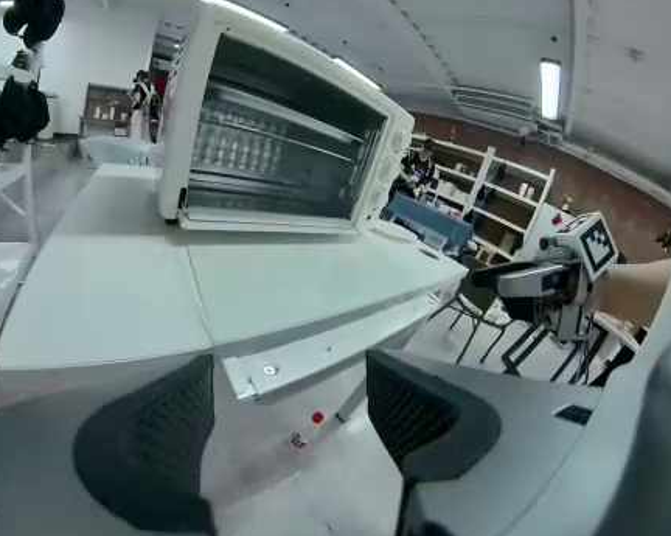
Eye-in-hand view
Which is nearer to us in this shot, the point at (185, 320) or the point at (190, 212)?
Answer:
The point at (185, 320)
Distance of the point at (267, 120) from the lens, in millimeters?
Answer:
About 283 mm
From the camera, how far is the point at (389, 131), in millimeters?
Answer:
About 400 mm
For this image, determine the depth of the point at (480, 308). Give it in millimeters.
Answer:
About 1390 mm
